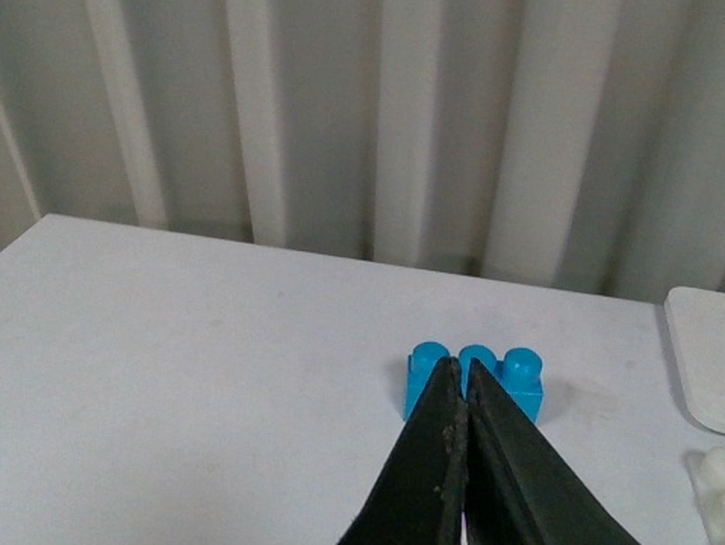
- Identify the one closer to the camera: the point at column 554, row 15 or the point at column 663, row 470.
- The point at column 663, row 470.
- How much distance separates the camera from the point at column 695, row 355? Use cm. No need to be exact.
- 50cm.
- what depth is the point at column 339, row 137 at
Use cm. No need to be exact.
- 64cm.
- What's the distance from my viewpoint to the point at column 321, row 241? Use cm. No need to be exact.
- 71cm.
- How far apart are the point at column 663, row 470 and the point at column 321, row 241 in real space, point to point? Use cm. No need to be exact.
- 43cm.
